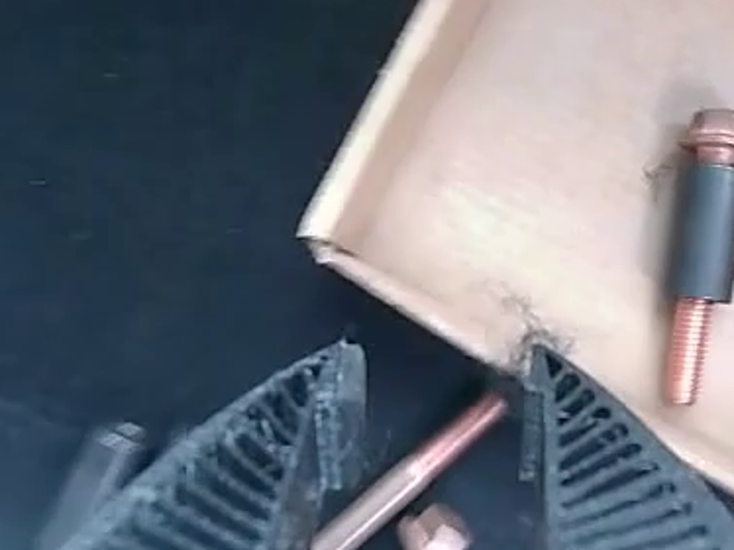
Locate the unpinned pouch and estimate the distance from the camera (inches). No unpinned pouch in view, so I can't say.
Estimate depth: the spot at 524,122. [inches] ~9.7 inches
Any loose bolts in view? Yes
